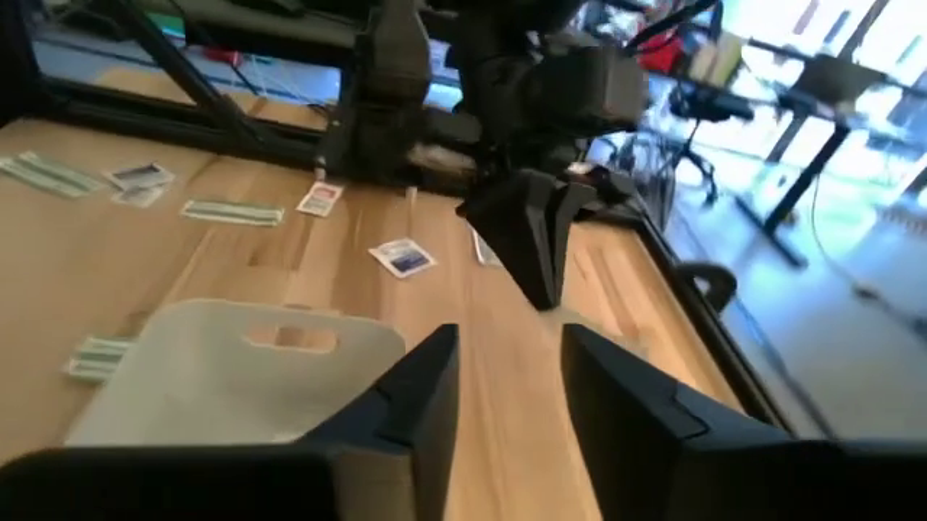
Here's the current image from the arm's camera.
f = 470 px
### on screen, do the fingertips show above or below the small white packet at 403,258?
below

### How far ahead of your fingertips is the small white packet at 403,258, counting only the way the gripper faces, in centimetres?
34.3cm

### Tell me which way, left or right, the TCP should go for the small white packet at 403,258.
left

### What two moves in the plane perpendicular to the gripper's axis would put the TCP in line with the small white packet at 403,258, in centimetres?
8.0cm to the left, 10.8cm down

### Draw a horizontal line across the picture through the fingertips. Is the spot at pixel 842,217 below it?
no

